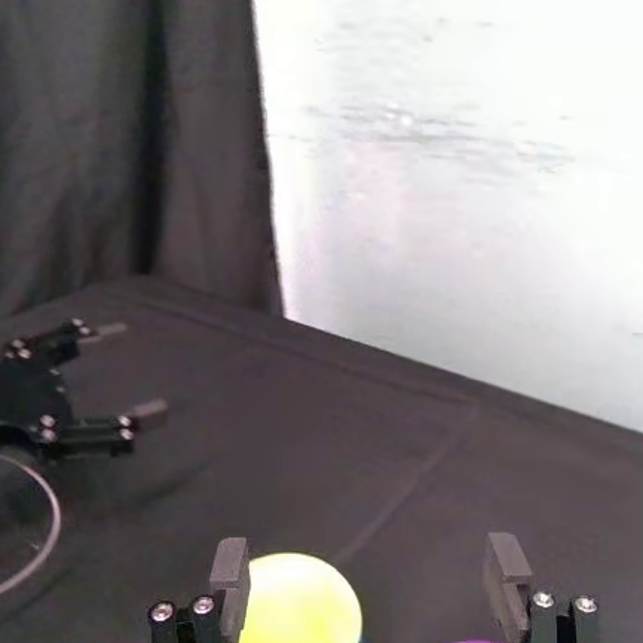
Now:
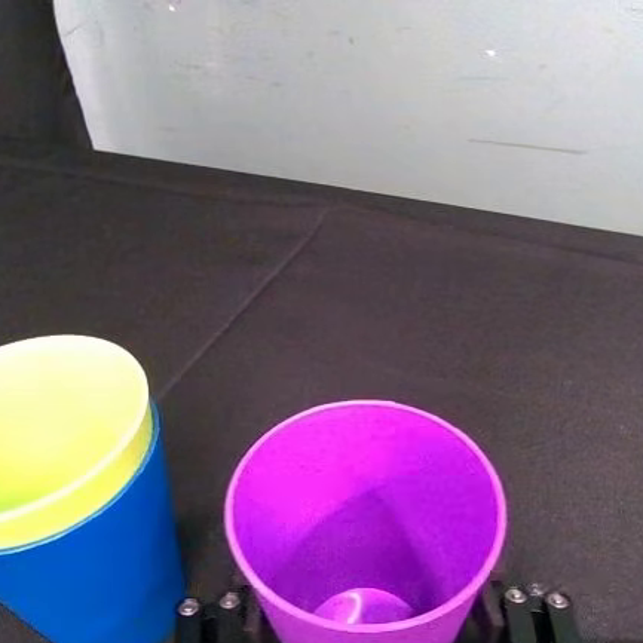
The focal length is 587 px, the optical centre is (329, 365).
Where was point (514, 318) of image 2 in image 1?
[634, 544]
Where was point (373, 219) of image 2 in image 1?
[518, 422]
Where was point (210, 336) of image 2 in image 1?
[377, 518]
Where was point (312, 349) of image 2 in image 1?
[458, 545]
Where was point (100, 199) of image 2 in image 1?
[295, 372]
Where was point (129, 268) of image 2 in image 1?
[317, 442]
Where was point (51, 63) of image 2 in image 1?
[263, 236]
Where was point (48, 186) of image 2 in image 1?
[256, 353]
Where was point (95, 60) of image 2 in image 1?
[293, 225]
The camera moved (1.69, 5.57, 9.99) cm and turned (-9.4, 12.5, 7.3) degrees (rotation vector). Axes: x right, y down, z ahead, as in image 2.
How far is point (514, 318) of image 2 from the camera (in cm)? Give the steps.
Same point in image 1: (634, 544)
Lens distortion: small
Without the rotation = (634, 544) rotated by (9.4, -12.5, -7.3) degrees = (491, 405)
Shift in y = 405 - 318 = 87 px
Pixels from centre = 405 - 365 = 40 px
Depth = (focal length * move down - pixels from centre * move ahead) / shift = (587 * 5.57 - 40 * 9.99) / 87 = (3269.59 - 399.6) / 87 = 2869.99 / 87 = 33.0 cm
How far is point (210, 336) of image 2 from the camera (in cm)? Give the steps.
Same point in image 1: (377, 518)
Lens distortion: small
Without the rotation = (377, 518) rotated by (9.4, -12.5, -7.3) degrees = (261, 420)
Shift in y = 420 - 336 = 84 px
Pixels from centre = 420 - 365 = 55 px
Depth = (focal length * move down - pixels from centre * move ahead) / shift = (587 * 5.57 - 55 * 9.99) / 84 = (3269.59 - 549.45) / 84 = 2720.14 / 84 = 32.4 cm
